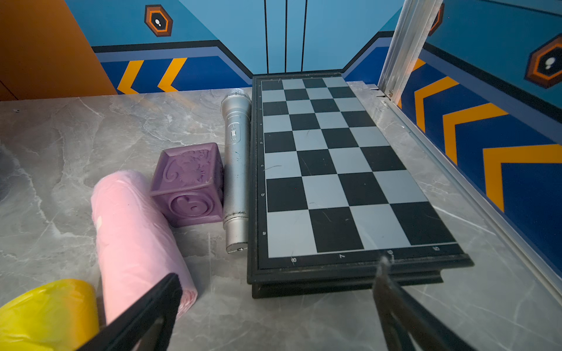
[INFO] gripper-frame in-plane end effector move to the purple cube: left: 7.8 cm and up: 0.1 cm
[INFO] tool tip to the pink roll at [139, 255]: 10.6 cm
[INFO] forward distance from fingertips along the gripper's pointing direction to the purple cube: 8.3 cm
[INFO] fingertips to the grey microphone: 24.2 cm
[INFO] the yellow roll at [47, 319] left-right relation to gripper: left
